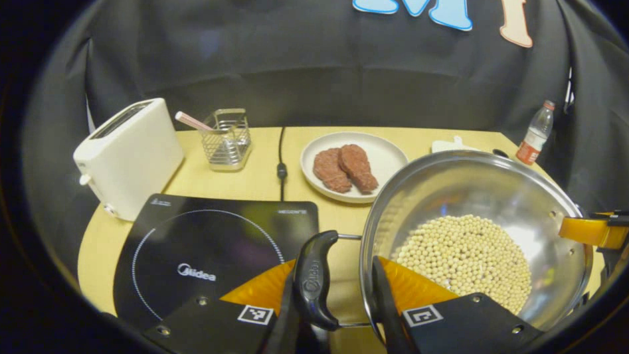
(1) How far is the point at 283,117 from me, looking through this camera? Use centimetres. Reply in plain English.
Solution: Depth: 58.4 centimetres.
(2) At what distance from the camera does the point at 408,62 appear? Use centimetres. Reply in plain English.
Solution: Roughly 46.0 centimetres from the viewpoint.
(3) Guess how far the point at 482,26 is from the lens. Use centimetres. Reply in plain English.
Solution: I'd say 32.6 centimetres.
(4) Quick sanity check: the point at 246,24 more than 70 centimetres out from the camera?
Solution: No
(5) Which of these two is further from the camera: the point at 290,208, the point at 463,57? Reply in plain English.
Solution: The point at 463,57, it's more distant.
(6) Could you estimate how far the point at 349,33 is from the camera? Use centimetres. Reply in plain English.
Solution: Depth: 40.9 centimetres.
